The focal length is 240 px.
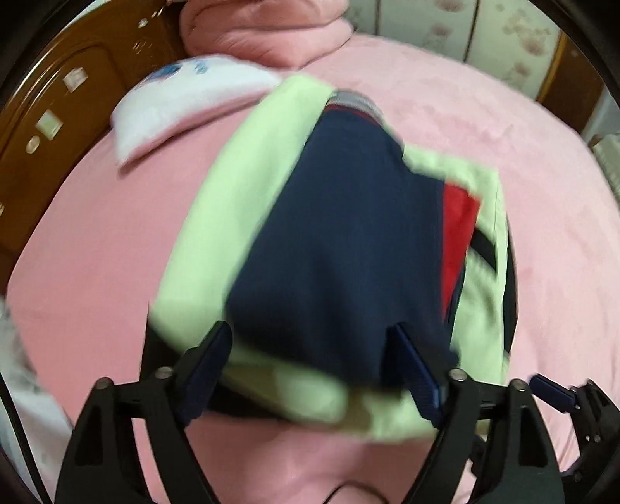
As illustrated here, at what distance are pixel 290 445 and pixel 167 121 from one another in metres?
0.64

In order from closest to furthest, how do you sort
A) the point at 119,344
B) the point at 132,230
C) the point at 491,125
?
the point at 119,344 → the point at 132,230 → the point at 491,125

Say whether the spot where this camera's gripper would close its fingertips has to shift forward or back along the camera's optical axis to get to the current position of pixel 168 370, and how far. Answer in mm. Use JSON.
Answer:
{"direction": "back", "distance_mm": 59}

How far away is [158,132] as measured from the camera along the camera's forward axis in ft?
1.33

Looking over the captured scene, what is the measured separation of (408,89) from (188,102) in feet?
2.06

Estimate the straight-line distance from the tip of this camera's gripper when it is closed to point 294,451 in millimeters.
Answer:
216

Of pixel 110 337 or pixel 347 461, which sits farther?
pixel 110 337

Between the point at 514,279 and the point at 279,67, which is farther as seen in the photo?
the point at 279,67

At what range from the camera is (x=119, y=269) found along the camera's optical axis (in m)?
0.33

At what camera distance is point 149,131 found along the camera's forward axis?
39.1 centimetres

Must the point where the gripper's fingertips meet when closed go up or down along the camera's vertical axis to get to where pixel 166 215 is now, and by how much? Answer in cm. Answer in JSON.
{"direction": "up", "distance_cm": 11.8}

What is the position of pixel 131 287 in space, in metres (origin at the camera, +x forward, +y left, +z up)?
(0.319, 0.298, -0.042)

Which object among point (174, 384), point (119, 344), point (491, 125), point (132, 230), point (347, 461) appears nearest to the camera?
point (174, 384)

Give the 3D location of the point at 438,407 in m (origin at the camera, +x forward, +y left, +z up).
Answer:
(0.061, -0.043, -0.049)

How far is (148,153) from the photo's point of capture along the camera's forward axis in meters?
0.46

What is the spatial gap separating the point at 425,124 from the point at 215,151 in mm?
495

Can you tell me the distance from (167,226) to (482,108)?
3.239 ft

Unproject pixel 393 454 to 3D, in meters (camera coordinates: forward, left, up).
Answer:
(0.214, -0.105, -0.242)

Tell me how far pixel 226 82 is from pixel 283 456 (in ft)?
2.29

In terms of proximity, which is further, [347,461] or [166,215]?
[166,215]

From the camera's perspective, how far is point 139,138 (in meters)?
0.39

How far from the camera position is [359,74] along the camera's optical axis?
605 mm

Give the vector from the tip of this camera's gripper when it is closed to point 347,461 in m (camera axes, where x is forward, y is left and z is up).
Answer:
(0.083, -0.046, -0.209)

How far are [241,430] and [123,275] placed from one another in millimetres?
319

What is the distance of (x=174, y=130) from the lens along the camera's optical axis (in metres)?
0.43

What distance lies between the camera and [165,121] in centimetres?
39.9

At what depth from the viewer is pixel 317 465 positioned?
0.701 feet
